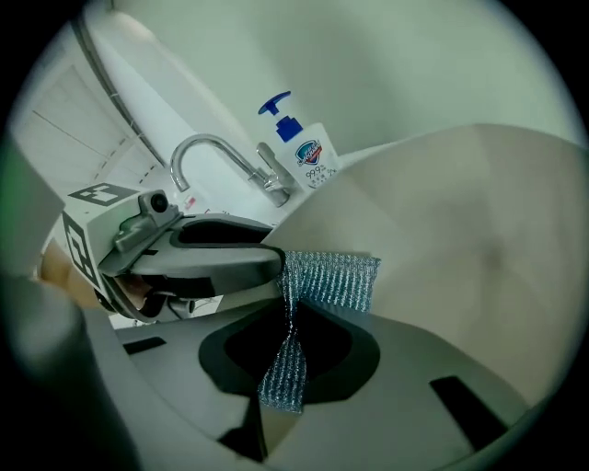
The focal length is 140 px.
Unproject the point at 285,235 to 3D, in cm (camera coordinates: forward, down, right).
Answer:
(11.2, 0.2, -0.7)

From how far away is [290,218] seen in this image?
112 millimetres

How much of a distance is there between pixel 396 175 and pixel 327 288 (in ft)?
0.343

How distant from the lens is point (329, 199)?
0.353ft

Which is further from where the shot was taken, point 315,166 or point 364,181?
point 315,166

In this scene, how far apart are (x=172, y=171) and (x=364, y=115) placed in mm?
399

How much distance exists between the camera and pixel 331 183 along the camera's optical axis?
4.12 inches

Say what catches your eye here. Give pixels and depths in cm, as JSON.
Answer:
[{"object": "scrubber", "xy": [331, 280], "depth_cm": 10.8}]

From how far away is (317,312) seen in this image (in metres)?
0.082

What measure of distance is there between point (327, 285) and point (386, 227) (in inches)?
2.71

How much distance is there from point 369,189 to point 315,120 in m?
0.328

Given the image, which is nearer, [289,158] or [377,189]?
[377,189]

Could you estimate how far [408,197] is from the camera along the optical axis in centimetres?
8.9

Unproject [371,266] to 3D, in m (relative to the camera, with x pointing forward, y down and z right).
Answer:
(0.109, 0.029, 0.067)

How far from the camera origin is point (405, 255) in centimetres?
9.6

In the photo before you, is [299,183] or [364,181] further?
[299,183]

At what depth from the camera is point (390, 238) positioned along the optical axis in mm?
102

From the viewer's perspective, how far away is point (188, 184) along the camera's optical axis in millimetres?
220
